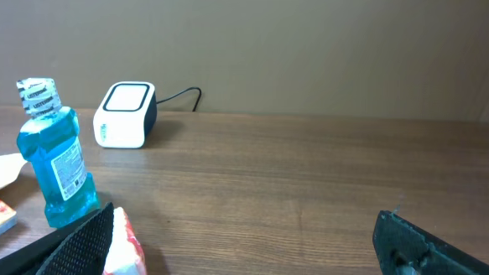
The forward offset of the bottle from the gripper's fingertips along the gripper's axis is 16.9 centimetres.
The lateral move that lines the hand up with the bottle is 20.0 centimetres to the left.
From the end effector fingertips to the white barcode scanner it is 43.2 centimetres.
